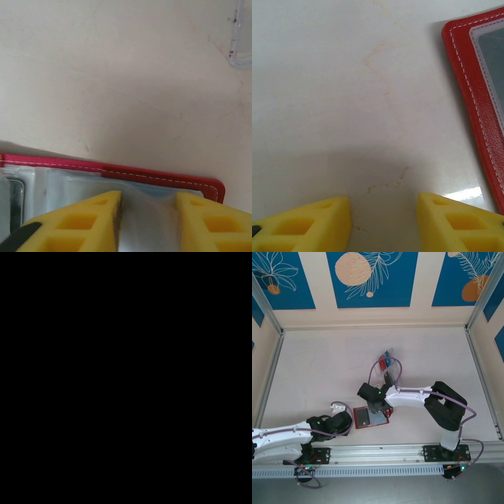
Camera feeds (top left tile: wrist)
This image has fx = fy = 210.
From the end effector fingertips to the dark card at 15,204 it is 2.4 in.
